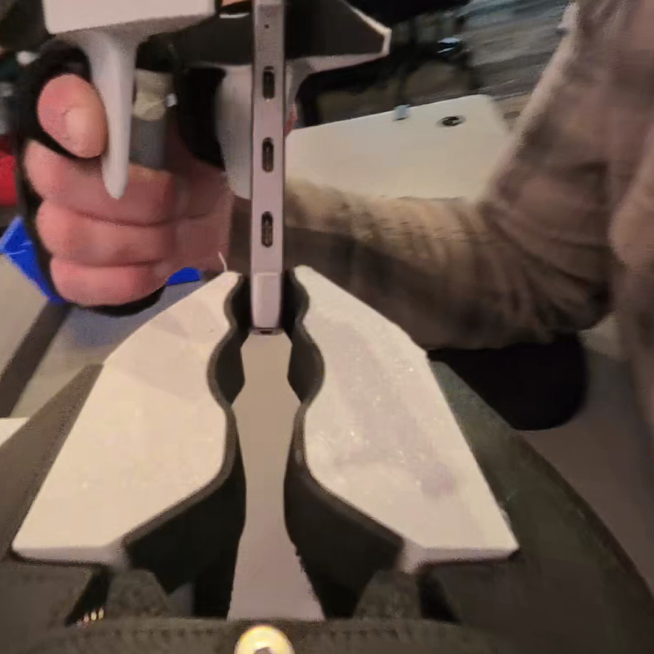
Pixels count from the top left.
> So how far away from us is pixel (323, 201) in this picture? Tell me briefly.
Approximately 12.9 in.
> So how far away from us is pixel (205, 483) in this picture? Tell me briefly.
Approximately 2.7 in.
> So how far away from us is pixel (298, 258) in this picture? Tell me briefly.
Approximately 12.6 in.
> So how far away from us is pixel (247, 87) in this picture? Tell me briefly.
Approximately 6.4 in.
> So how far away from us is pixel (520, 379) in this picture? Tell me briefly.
Approximately 15.8 in.
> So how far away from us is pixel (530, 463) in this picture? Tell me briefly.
Approximately 3.1 in.
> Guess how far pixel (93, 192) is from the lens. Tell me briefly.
Roughly 6.9 in from the viewpoint.
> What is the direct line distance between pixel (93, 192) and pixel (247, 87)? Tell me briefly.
~2.7 in
